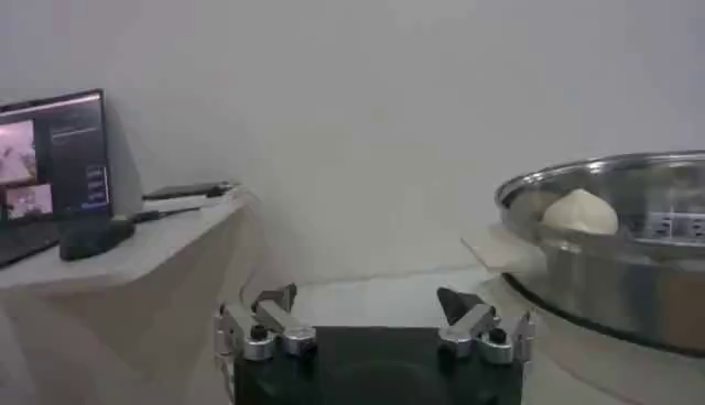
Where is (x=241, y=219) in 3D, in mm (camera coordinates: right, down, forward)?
(-221, 34, 741)

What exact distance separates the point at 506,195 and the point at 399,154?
31.0 cm

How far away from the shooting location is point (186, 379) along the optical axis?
0.857 meters

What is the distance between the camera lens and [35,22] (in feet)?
2.309

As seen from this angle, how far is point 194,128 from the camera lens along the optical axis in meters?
0.710

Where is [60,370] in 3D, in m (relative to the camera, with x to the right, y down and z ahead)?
(-0.715, 0.413, 0.890)

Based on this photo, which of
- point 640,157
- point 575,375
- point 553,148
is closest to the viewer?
point 575,375

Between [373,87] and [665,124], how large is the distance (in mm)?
483

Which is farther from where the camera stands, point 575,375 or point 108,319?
point 108,319

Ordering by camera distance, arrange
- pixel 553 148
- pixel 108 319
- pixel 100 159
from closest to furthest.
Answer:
pixel 553 148, pixel 100 159, pixel 108 319

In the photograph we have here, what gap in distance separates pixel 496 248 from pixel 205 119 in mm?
600

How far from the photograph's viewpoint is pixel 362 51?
0.644 metres

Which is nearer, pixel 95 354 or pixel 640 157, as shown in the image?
pixel 640 157

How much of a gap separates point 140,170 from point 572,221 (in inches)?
30.02

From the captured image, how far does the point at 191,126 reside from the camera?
710 millimetres

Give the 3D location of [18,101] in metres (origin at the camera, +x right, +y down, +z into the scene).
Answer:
(-0.680, -0.207, 0.741)

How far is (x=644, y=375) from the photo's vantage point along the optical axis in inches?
9.76

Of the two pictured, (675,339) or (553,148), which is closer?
(675,339)

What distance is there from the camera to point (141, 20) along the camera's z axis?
26.70 inches

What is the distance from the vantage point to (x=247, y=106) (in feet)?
2.261

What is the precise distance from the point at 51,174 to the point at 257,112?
0.421m

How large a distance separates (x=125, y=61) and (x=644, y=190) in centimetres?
86.8

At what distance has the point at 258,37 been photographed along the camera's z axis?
660 millimetres
